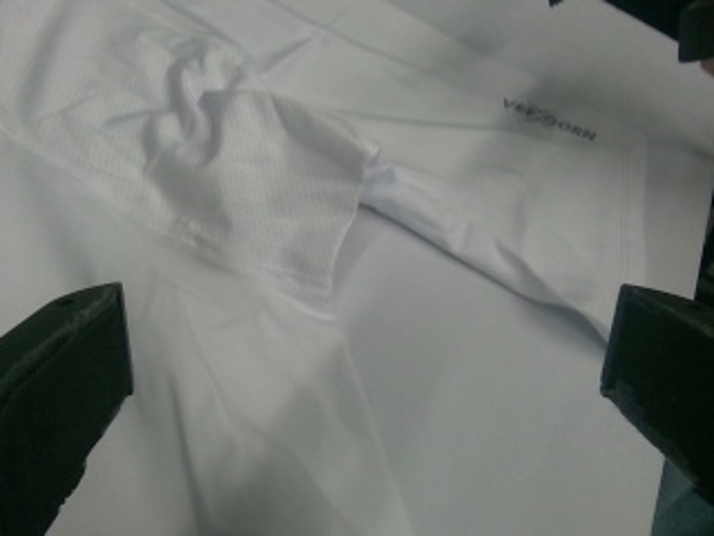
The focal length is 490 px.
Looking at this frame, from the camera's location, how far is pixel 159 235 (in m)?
0.19

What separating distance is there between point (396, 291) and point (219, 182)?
0.286ft

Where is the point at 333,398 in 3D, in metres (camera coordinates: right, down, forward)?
(-0.009, 0.047, 0.175)

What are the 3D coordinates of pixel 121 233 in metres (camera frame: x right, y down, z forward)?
(-0.092, -0.014, 0.184)

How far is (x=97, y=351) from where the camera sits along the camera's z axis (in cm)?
7.3

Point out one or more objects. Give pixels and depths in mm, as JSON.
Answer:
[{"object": "wrinkled crotch panel", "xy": [264, 190], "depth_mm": 198}]

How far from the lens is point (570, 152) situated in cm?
31.3

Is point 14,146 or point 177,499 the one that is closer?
point 177,499

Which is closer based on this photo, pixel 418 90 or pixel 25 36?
pixel 25 36

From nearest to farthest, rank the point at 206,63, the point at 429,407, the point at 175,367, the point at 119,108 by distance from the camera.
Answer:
the point at 175,367 < the point at 429,407 < the point at 119,108 < the point at 206,63

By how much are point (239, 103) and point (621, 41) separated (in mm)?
377

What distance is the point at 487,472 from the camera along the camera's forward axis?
0.18 meters

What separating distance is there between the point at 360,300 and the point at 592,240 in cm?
14.7

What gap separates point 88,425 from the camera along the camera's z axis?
0.07 metres

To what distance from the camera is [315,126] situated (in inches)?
7.88

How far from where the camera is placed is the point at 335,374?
0.18 metres

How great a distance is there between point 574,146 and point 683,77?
0.633 ft

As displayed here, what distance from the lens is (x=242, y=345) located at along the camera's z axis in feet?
0.57
